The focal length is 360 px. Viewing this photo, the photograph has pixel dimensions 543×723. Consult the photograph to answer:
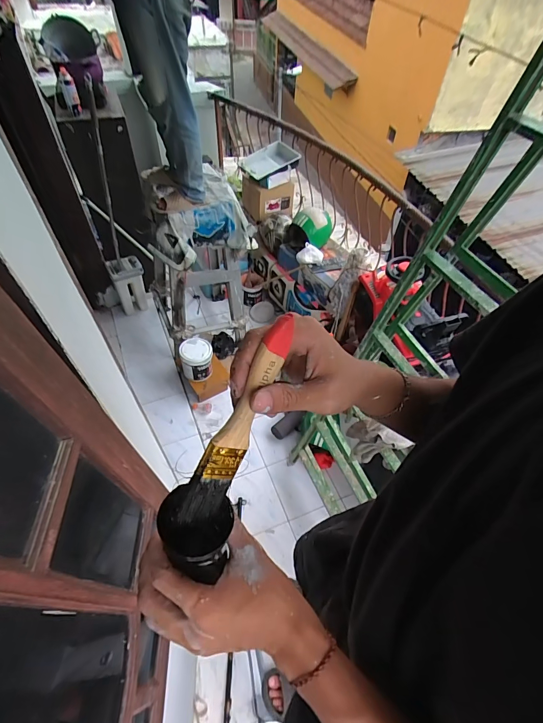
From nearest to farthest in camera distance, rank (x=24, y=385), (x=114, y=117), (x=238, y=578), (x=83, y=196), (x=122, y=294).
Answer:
1. (x=238, y=578)
2. (x=24, y=385)
3. (x=114, y=117)
4. (x=83, y=196)
5. (x=122, y=294)

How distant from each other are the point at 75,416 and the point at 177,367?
191.2 centimetres

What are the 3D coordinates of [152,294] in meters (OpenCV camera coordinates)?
(-0.855, -0.482, 2.577)

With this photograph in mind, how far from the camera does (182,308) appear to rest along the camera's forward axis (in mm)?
2157

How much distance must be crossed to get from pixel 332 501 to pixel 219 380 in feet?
3.022

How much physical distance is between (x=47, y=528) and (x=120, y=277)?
7.391ft

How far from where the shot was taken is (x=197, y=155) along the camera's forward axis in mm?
1550

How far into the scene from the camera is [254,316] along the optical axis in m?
2.712

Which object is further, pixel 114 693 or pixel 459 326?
pixel 459 326

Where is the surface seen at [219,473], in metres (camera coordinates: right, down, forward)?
(-0.038, 0.082, 0.263)

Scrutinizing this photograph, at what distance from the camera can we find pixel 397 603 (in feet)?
0.991

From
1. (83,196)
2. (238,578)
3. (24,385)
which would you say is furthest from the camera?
(83,196)

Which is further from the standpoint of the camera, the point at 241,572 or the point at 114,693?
the point at 114,693

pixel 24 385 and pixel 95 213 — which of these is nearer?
pixel 24 385

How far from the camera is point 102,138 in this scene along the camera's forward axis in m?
1.923

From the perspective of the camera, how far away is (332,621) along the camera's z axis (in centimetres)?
40.9

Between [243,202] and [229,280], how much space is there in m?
0.811

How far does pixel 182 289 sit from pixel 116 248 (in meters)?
0.676

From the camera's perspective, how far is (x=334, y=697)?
0.268m

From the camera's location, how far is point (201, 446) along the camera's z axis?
2.038 metres

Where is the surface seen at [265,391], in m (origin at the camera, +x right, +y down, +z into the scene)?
(-0.004, 0.020, 0.241)

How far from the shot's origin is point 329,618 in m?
0.411

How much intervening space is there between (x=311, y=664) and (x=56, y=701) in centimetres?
120.1
